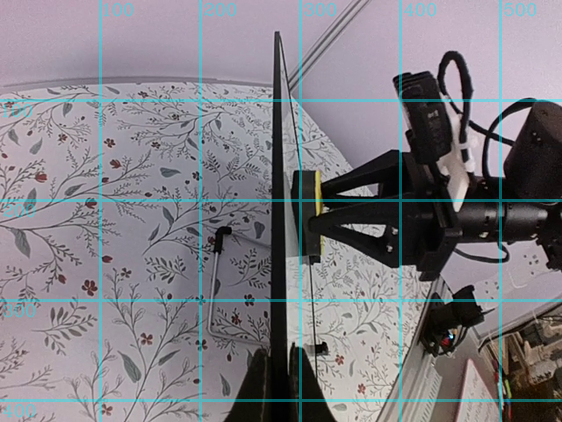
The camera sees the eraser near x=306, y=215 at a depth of 21.9 cm.
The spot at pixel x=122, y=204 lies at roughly 33.8 cm from the camera.
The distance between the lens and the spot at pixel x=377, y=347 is 46.1 cm.
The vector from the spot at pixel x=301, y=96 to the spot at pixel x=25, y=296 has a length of 88.3 cm.
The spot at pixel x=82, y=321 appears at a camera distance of 23.5 cm.
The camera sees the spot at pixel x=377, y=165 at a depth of 22.2 cm.
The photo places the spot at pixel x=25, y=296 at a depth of 20.9 cm.
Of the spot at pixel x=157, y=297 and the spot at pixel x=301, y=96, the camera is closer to the spot at pixel x=157, y=297.
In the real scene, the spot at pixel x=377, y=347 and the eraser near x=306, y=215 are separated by 37.0 cm, point to point.
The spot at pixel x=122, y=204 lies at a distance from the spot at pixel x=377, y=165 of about 29.6 cm.
